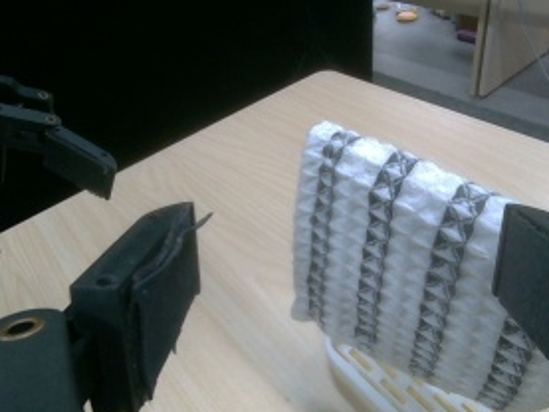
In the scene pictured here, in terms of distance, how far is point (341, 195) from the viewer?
0.655ft

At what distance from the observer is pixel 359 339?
0.796 feet

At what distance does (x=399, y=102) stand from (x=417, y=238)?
470 mm

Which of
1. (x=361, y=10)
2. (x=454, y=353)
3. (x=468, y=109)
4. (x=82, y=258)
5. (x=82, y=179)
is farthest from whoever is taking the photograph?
(x=468, y=109)

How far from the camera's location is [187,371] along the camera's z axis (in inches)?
13.63

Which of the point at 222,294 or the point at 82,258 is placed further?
the point at 82,258

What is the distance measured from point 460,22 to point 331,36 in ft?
3.70

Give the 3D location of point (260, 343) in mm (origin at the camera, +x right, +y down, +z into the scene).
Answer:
(-11, 111, 352)

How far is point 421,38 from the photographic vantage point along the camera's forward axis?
2259 millimetres

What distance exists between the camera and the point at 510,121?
1575 mm

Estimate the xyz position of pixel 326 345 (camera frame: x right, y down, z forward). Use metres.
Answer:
(0.038, 0.101, 0.313)

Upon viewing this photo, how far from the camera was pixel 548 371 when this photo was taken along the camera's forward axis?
6.14 inches

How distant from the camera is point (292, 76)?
5.203 ft

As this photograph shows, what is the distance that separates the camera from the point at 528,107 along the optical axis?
1.62 meters

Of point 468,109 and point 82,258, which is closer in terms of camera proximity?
point 82,258

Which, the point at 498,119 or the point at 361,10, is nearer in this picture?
the point at 361,10

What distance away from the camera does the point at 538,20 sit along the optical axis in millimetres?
1431

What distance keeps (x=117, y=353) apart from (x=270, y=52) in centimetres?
148.6

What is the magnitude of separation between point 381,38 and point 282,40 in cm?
110.9

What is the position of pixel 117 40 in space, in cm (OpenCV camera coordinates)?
(-37.1, -39.5, 104.6)

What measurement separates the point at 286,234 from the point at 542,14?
150.4 centimetres

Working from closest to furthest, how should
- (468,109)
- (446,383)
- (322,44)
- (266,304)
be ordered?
(446,383)
(266,304)
(322,44)
(468,109)

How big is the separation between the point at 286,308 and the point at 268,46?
1225mm
